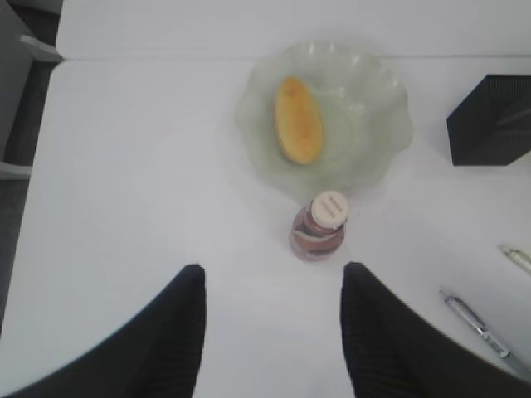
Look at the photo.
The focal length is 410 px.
object width the bread seen at (297, 118): 6 cm
closer to camera (the plate seen at (358, 94) vs the pen holder seen at (489, 126)): The pen holder
the bread seen at (297, 118) size along longest axis: 11 cm
